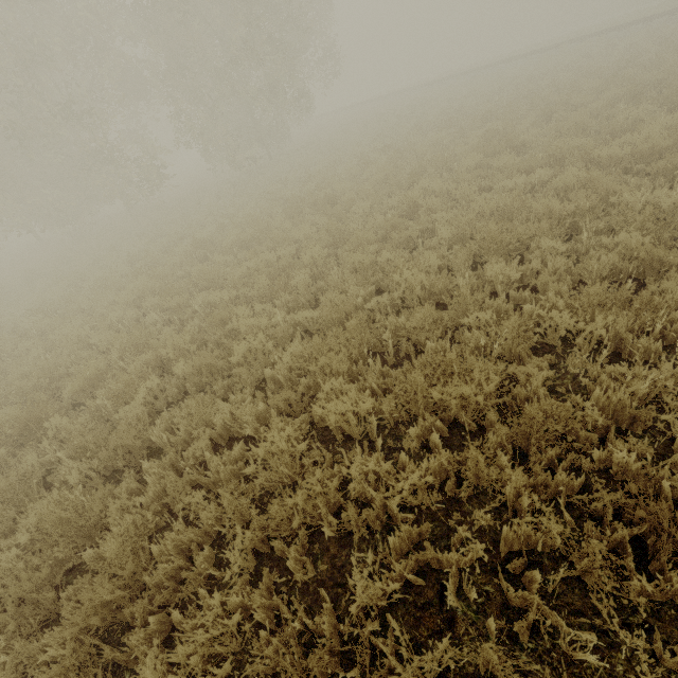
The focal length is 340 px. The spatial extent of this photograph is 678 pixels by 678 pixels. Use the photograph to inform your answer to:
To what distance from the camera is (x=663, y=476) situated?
2.62 meters

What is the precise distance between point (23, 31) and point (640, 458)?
2897cm

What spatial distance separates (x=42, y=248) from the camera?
21.5m

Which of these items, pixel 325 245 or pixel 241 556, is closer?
pixel 241 556

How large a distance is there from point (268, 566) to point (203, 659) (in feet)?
2.27

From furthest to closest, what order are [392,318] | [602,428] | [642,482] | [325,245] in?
[325,245] → [392,318] → [602,428] → [642,482]

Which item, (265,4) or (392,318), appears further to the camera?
(265,4)

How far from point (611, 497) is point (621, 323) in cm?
218

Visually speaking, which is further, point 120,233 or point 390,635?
point 120,233

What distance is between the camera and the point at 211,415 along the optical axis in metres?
4.75

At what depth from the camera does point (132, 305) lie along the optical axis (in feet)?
29.9

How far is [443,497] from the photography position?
10.5ft

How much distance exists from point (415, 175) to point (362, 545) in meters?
9.94

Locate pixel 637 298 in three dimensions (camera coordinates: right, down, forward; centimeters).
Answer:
(339, -46, 385)

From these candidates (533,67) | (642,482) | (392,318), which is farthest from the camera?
(533,67)

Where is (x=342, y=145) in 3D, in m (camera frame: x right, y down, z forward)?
(0.22, -11.42, 20.02)

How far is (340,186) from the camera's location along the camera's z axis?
1162cm

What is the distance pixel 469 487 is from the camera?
3100 millimetres

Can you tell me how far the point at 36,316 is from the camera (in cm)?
994

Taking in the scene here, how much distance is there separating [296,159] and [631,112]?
15.9 metres

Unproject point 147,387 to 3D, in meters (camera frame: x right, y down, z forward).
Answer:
(-3.18, 0.80, 5.64)

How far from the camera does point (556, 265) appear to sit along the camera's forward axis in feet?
16.5

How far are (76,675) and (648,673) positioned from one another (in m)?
4.07
